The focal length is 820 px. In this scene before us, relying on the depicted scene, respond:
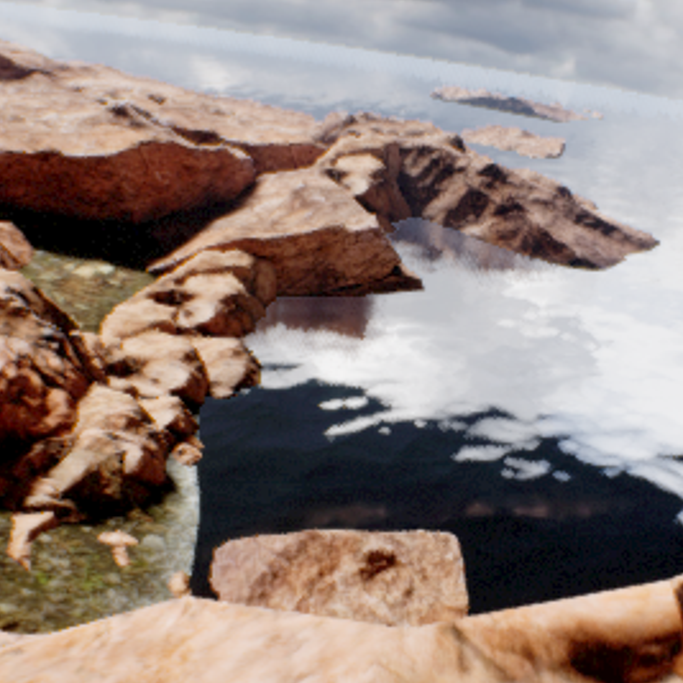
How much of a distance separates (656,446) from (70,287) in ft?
162

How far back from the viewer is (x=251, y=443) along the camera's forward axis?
56.4m

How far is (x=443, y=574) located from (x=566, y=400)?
2858 centimetres

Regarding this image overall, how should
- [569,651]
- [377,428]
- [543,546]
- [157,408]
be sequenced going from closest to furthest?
[569,651] → [543,546] → [157,408] → [377,428]

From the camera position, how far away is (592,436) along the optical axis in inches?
2400

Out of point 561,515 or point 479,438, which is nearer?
point 561,515

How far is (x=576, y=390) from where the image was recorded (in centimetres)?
6870

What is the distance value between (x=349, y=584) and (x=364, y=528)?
20.5 feet

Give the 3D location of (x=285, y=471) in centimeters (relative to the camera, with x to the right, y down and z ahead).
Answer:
(-326, 857, 5334)

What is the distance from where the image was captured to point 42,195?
84521 millimetres

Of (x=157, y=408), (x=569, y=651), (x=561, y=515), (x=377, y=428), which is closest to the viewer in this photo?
(x=569, y=651)

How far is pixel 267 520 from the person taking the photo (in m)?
48.3

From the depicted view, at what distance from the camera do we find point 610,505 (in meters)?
52.0

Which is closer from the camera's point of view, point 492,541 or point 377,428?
point 492,541

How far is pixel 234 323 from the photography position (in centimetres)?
7182

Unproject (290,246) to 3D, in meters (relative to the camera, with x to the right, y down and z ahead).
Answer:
(-4.31, -8.76, 80.94)

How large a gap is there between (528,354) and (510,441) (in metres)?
17.9

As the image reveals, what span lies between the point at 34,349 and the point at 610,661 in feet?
142

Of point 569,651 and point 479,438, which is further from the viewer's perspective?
point 479,438

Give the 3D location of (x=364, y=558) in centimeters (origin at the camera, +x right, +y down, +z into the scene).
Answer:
(142, 1156, 4275)

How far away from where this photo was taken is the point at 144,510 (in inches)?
1853

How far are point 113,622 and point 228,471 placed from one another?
40.1m

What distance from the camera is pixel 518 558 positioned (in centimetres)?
4611
